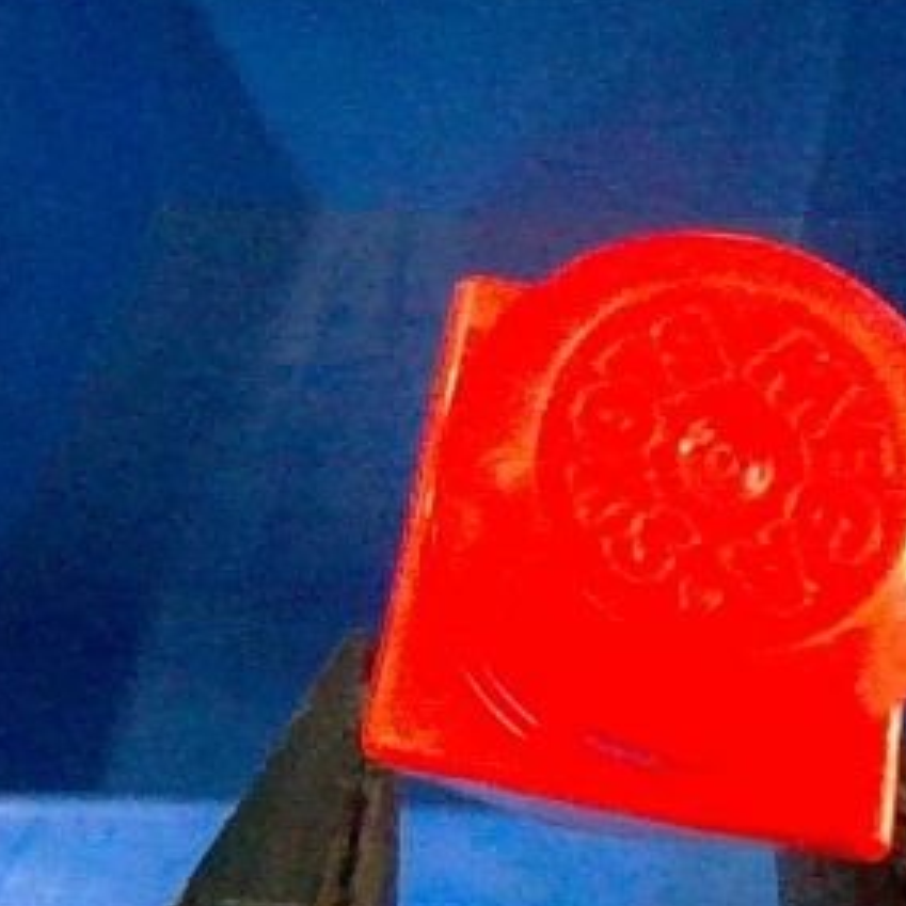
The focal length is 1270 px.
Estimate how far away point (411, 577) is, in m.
0.077
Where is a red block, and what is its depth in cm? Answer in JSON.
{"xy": [686, 539], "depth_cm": 6.8}
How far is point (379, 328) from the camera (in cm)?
54.3
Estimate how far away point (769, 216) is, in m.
0.606
